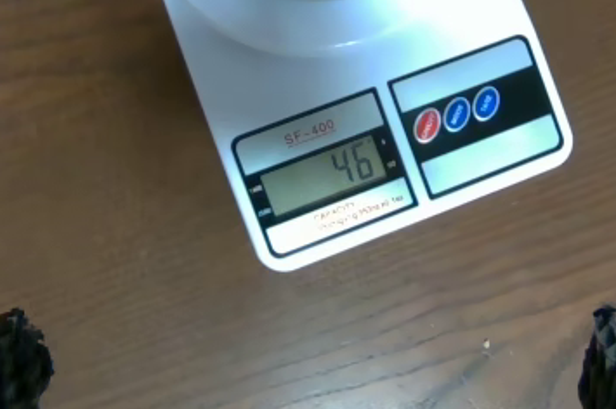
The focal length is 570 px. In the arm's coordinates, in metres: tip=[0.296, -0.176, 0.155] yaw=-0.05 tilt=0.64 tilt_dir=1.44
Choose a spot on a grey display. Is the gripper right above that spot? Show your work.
Grey display: pixel (323, 170)
Going straight down, the gripper lands at: (296, 295)
Gap right in the picture ≈ 0.010 m
Gap up in the picture ≈ 0.055 m
Picture right, in the arm's axes = (cos(yaw), sin(yaw)) = (cos(-0.05), sin(-0.05)) = (0.999, -0.050)
Picture up, in the arm's axes = (-sin(yaw), cos(yaw)) = (0.050, 0.999)
Move = gap right * picture right + gap up * picture up = 0.010 * (0.999, -0.050) + 0.055 * (0.050, 0.999) = (0.013, 0.054) m
New position = tip + move = (0.296, -0.176) + (0.013, 0.054) = (0.309, -0.122) m
Length of the move = sqrt(0.013^2 + 0.054^2) = 0.056 m
Lined up (within 0.02 m)? 0.056 >= 0.02, so no
